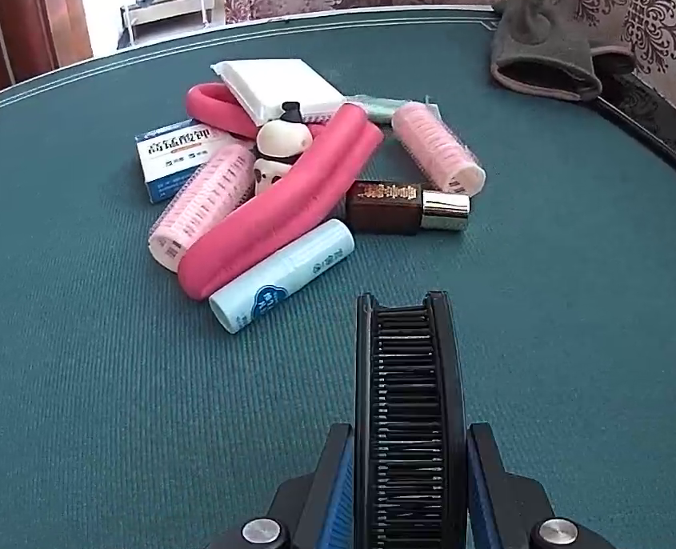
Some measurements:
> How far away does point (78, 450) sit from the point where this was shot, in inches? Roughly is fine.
Approximately 7 inches.
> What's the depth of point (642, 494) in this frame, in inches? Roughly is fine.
It's 6 inches away.
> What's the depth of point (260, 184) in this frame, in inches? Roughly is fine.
I'd say 9 inches.
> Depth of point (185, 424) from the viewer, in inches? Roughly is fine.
About 7 inches from the camera.
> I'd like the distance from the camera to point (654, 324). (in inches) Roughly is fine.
It's roughly 8 inches from the lens.
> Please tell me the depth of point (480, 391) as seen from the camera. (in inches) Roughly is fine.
I'd say 7 inches.
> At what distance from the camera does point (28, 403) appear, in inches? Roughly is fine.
Point (28, 403) sits about 7 inches away.
